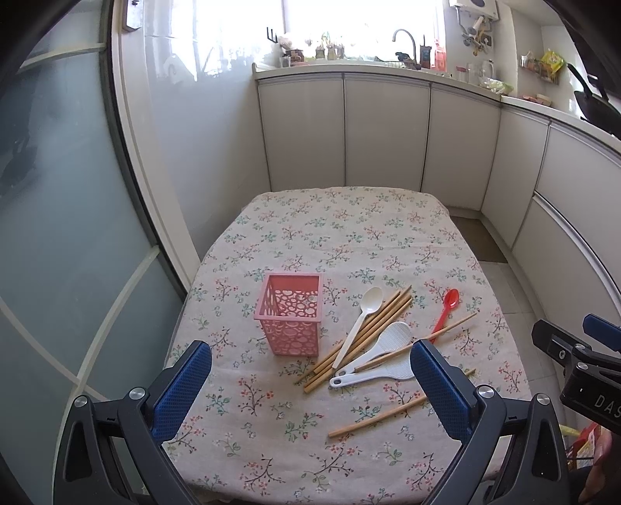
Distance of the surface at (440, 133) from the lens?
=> 887 millimeters
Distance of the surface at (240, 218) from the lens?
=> 612 millimeters
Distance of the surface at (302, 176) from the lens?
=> 1184 millimeters
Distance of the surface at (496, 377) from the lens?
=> 269 millimeters
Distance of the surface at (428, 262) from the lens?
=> 470 millimeters
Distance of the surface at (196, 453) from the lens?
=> 223 millimeters
